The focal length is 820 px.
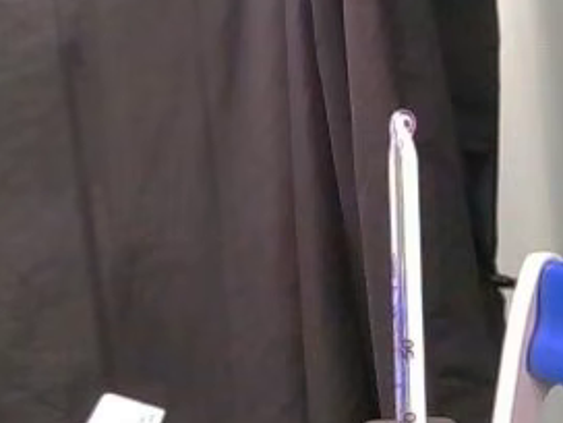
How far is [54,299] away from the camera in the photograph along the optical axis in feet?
3.99

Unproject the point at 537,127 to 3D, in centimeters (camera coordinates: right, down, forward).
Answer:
(40.3, -13.2, 124.7)

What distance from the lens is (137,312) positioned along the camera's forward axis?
121.5 cm

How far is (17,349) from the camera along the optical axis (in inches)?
47.97

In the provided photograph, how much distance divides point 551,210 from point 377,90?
0.47 m

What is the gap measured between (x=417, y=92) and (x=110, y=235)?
1.711 ft

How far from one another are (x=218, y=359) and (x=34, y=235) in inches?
12.57

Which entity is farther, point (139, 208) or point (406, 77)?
point (139, 208)

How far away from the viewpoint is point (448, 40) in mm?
1169

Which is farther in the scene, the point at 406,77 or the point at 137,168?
the point at 137,168

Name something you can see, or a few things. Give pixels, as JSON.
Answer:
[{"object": "thermometer", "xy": [404, 324]}]

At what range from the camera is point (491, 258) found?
1.15 meters

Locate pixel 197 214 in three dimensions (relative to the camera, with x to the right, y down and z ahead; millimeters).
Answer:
(-119, 3, 1212)

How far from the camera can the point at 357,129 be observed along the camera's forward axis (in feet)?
3.06

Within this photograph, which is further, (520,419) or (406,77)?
(406,77)

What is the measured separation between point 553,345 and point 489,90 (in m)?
0.75

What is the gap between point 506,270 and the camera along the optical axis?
140.4cm

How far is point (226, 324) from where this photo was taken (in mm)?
1209
